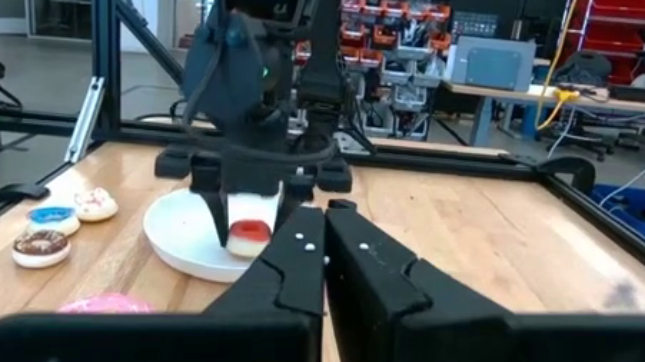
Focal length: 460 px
What distance along the pointing axis separates the jaws from the pink donut at pixel <110, 302>? A rough figure will do. Answer: 18cm.
Find: distance between gripper tips and the tiny blue donut at pixel <53, 216>. A rough figure will do. Answer: 45cm.
Is the pink donut at pixel <110, 302> sitting left or right of the fingertips? Answer: Left.
Up-down offset from the TCP line to the pink donut at pixel <110, 302>, per the wrist camera? A rough figure will do. Answer: Down 18cm.
